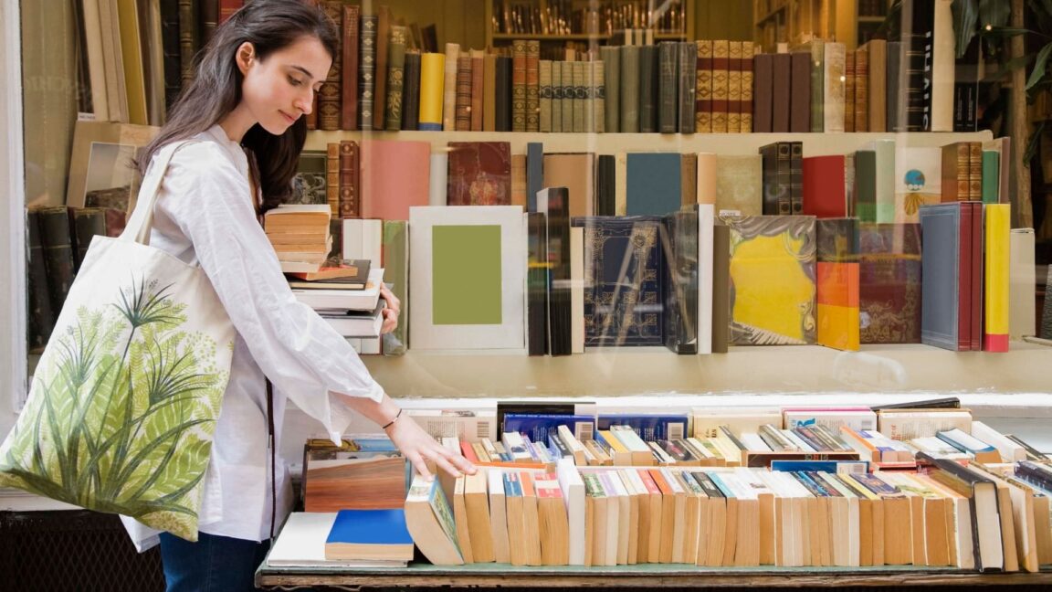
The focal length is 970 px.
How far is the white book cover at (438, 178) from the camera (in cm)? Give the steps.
Edges: (439, 150), (437, 206)
Actual size: about 17.0 cm
Size in the image = sqrt((439 - 437)^2 + (206 - 150)^2) = 56 px
Distance = focal length * actual size / size in the image = 970 * 17.0 / 56 = 294.5 cm
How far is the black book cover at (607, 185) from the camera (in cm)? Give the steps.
Edges: (605, 154), (605, 215)
Actual size: about 18.7 cm
Size in the image = 215 - 154 = 61 px
Distance = focal length * actual size / size in the image = 970 * 18.7 / 61 = 297.4 cm
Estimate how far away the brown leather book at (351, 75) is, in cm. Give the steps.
Edges: (351, 4), (348, 130)
Actual size: about 37.8 cm
Size in the image = sqrt((351 - 348)^2 + (130 - 4)^2) = 126 px
Distance = focal length * actual size / size in the image = 970 * 37.8 / 126 = 291.0 cm
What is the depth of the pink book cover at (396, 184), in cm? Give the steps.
Edges: (395, 140), (395, 220)
Actual size: about 24.3 cm
Size in the image = 220 - 140 = 80 px
Distance = focal length * actual size / size in the image = 970 * 24.3 / 80 = 294.6 cm
